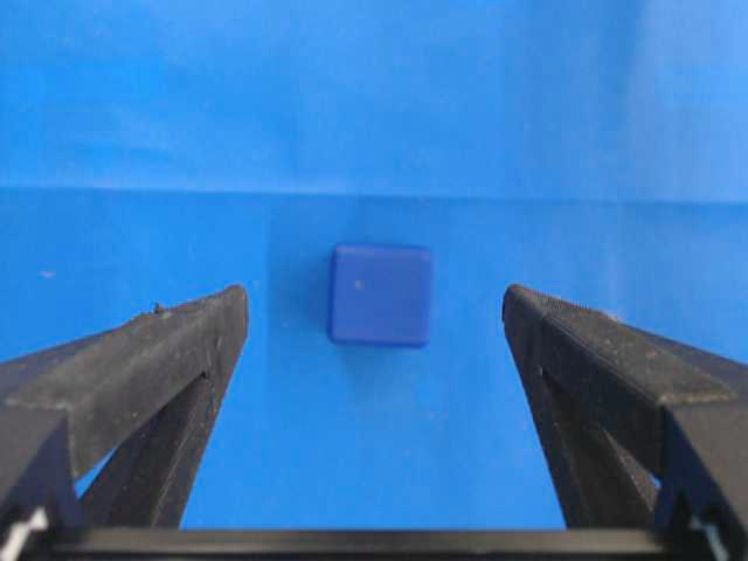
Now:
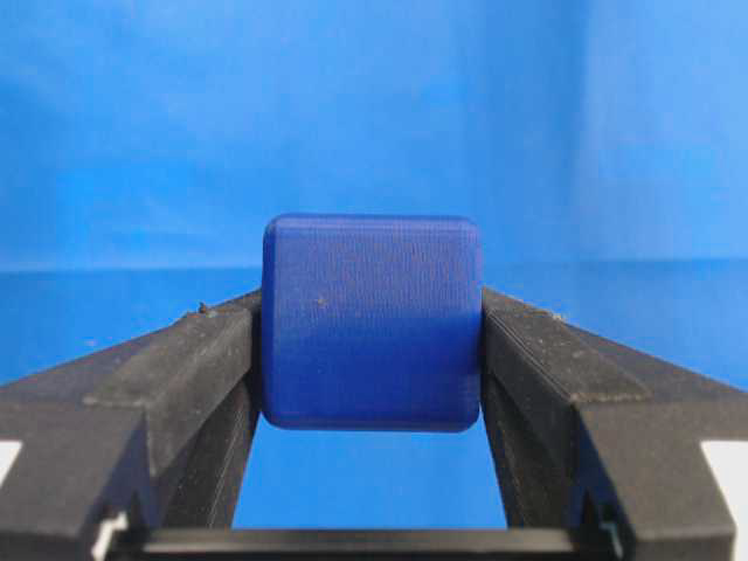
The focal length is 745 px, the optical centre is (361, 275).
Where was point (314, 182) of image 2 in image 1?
[320, 94]
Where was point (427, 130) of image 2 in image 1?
[457, 34]
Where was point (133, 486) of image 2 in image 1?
on the gripper
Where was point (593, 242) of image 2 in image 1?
[645, 179]
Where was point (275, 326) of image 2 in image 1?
moved
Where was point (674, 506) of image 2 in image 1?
on the gripper
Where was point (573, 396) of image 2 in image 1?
on the gripper
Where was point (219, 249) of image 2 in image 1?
[204, 171]
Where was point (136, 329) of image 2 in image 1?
[106, 262]
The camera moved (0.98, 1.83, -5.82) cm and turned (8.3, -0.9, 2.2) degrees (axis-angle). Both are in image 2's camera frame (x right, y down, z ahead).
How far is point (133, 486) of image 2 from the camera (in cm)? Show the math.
Same point in image 1: it moves with the camera, so can't triangulate
Depth ≈ 9.4 cm
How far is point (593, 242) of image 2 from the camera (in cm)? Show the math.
Same point in image 1: (645, 179)
Lens distortion: small
Corrected for the turn = (645, 179) rotated by (-8.3, 0.9, -2.2) degrees = (654, 276)
Disparity in x = 654 - 593 = 61 px
Pixels from centre = 654 - 361 = 293 px
Depth = (focal length · move right - pixels from centre · move ahead) / disparity = (745 · 0.98 - 293 · (-5.82)) / 61 = (730.1 - (-1705.26)) / 61 = 2435.36 / 61 = 39.9 cm
